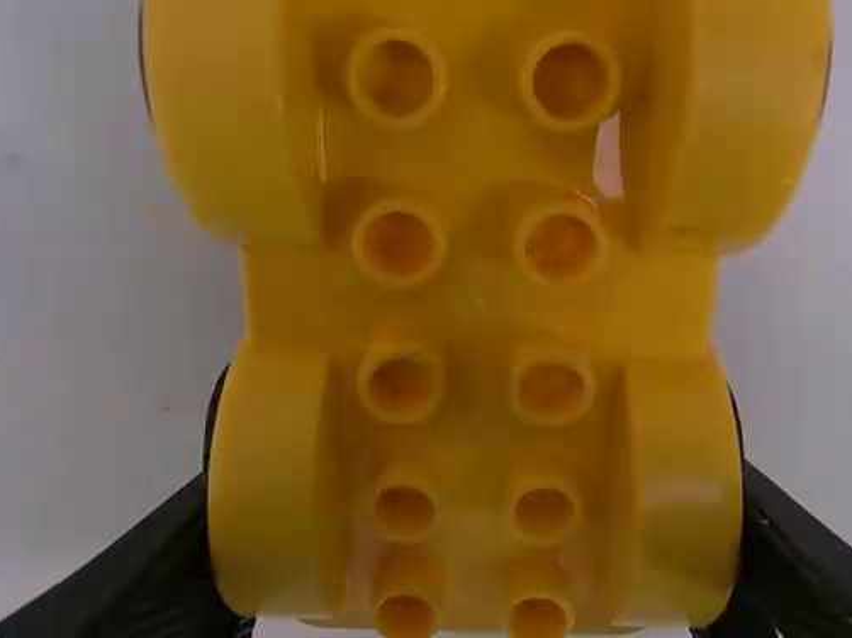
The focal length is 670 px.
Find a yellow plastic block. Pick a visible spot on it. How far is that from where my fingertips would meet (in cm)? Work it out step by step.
Where the fingertips would meet: pixel (472, 477), depth: about 9.5 cm
Yellow plastic block: pixel (476, 433), depth: about 7.6 cm
Forward = object depth - fingertip depth = 7.6 - 9.5 = -1.9 cm
Right of the fingertips: about 0.0 cm
Down from the fingertips: about -1.2 cm
Total distance = sqrt(forward^2 + right^2 + down^2) = sqrt((-1.9)^2 + 0.0^2 + (-1.2)^2) = 2.2 cm
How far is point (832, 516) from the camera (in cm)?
11.5
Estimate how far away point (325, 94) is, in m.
0.065
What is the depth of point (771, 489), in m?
0.075
